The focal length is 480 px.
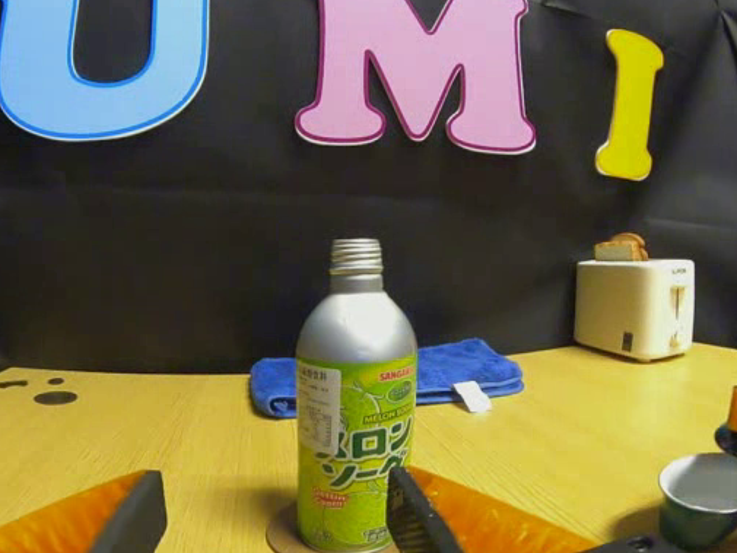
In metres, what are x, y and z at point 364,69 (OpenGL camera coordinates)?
(0.005, 0.305, -0.557)

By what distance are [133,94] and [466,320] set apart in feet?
1.992

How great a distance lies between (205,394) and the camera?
55.2 centimetres

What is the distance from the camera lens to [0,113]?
421mm

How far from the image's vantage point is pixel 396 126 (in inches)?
23.53

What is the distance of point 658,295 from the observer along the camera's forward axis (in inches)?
24.99

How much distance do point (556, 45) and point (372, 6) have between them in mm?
323

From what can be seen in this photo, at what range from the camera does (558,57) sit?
64.3 cm

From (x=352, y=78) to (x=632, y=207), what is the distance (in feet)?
1.875

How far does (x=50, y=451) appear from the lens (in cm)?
33.9

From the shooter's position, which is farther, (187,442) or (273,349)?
(273,349)

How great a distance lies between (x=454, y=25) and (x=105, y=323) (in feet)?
2.257

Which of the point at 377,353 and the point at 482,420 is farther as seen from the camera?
the point at 482,420

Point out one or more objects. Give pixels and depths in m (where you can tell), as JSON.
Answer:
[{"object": "water bottle", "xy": [355, 413]}, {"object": "teacup", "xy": [714, 498]}, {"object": "coaster", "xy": [288, 544], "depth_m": 0.245}]

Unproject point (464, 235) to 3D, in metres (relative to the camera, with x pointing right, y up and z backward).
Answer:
(0.145, 0.067, -0.684)

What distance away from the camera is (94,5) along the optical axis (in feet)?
1.384

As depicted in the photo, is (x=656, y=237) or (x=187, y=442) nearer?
(x=187, y=442)

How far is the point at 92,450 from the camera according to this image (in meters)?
0.359
